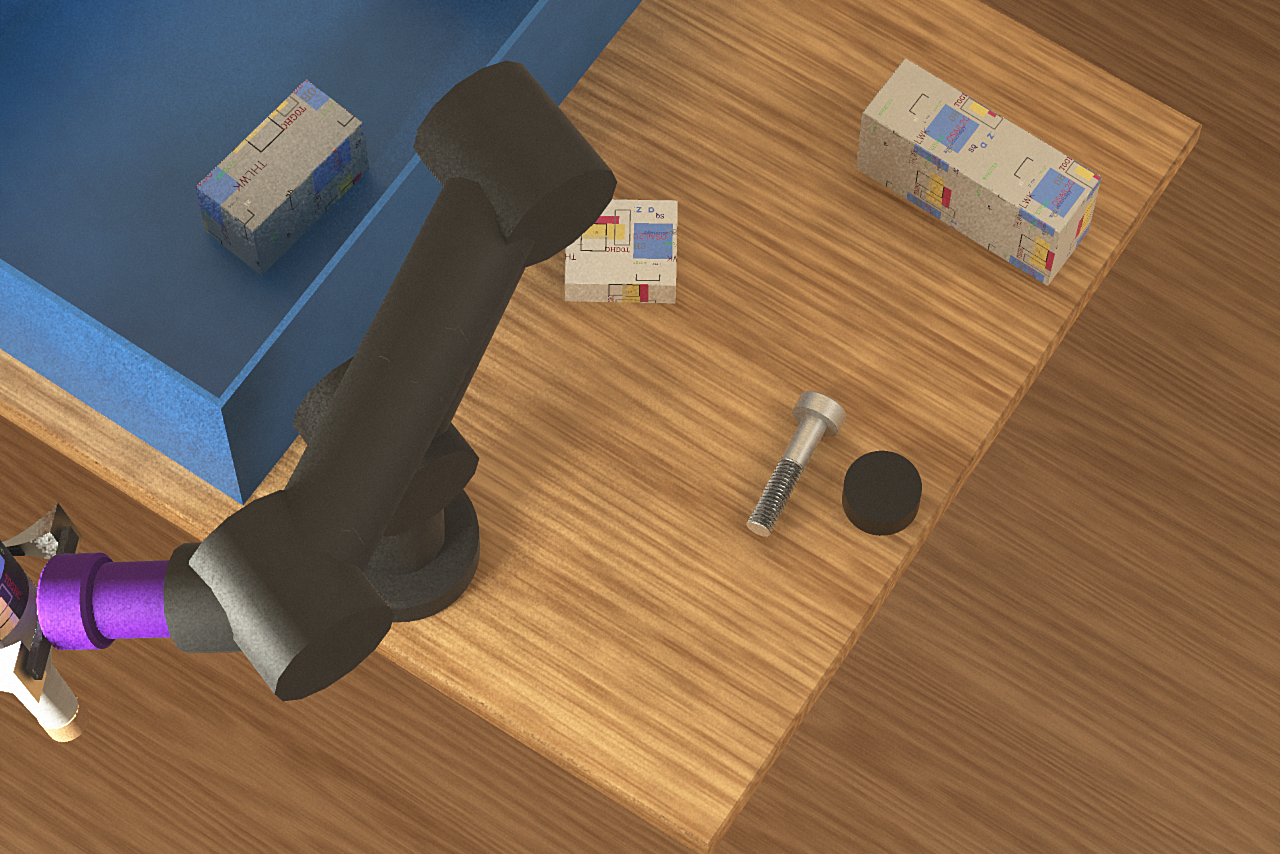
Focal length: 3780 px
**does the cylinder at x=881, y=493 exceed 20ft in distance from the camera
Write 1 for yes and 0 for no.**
0

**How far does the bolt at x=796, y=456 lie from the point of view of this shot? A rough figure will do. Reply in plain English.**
Around 9ft.

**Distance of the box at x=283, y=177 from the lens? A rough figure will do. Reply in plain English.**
Maybe 9ft.

